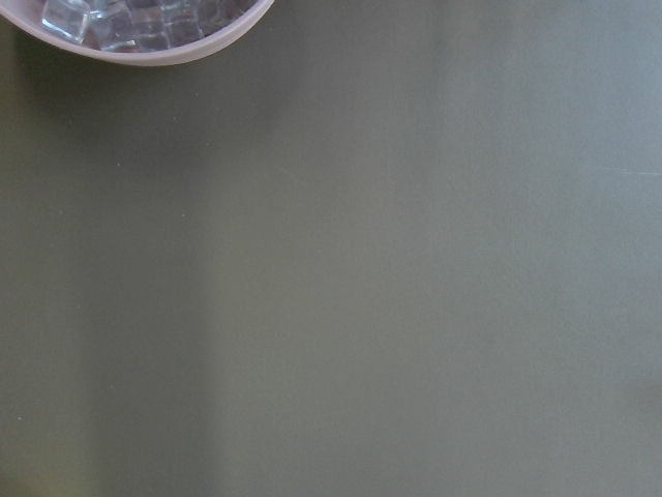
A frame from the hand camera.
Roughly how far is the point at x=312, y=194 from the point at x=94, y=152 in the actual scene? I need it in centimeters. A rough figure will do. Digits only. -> 16
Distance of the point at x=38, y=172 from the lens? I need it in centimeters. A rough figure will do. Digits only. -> 34
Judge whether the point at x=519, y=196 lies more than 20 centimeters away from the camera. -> yes
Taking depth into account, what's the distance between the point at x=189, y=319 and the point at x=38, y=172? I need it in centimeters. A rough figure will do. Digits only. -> 15
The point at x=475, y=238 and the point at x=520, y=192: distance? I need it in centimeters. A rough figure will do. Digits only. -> 5
